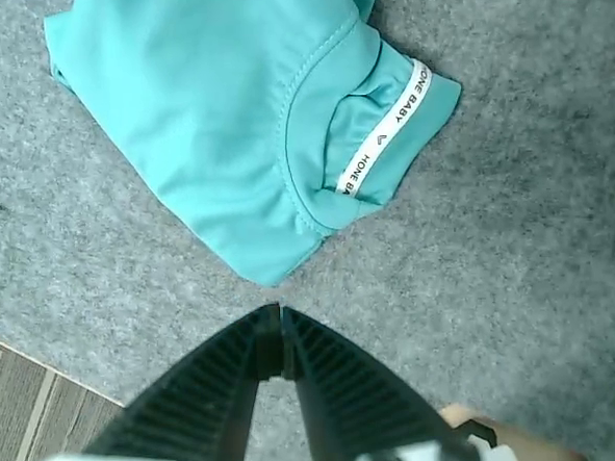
Along the optical axis, the point at [26, 405] is offset behind the point at [430, 7] by 89 cm.
The point at [478, 77] lies at roughly 22 cm from the camera.
Measured in 3D, the distance from the point at [430, 7] to the point at [46, 207] is 23 cm.
The depth of the point at [330, 154] is 22 cm.
